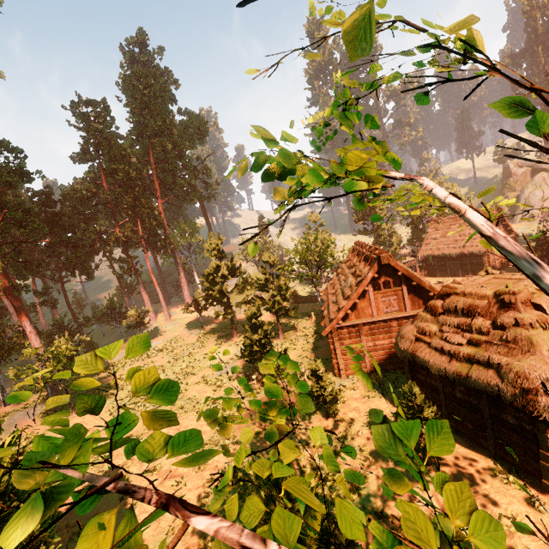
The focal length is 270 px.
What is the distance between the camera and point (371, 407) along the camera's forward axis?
15.7m

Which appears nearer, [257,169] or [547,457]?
[257,169]

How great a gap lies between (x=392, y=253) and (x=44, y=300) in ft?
169

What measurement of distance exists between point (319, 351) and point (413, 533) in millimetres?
23022

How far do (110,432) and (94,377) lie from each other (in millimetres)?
32573

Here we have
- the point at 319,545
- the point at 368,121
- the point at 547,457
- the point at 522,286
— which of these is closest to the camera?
the point at 368,121

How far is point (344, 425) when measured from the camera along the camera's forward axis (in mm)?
14766

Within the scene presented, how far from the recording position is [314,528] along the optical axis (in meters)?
1.74

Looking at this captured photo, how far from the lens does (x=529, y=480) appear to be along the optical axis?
995 cm

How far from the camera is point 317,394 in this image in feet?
48.7

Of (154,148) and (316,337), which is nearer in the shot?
(316,337)

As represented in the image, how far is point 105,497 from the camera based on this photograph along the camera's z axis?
1340 centimetres

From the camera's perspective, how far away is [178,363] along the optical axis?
26891 mm

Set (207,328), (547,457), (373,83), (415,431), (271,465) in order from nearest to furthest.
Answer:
(415,431) → (271,465) → (373,83) → (547,457) → (207,328)

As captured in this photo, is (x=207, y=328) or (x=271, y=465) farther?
(x=207, y=328)

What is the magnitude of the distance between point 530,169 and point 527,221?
1364 centimetres

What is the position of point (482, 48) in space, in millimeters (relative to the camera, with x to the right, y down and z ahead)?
(1801, -1957, 2377)

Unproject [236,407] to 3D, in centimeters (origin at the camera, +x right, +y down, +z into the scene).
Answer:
(-60, 210, 434)

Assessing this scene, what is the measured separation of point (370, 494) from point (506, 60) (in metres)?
99.9

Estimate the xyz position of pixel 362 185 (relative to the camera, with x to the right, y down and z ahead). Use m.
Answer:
(1.06, -1.07, 3.32)

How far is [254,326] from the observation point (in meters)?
20.7

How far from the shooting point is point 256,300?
2753 centimetres

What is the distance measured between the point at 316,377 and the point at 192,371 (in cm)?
1503
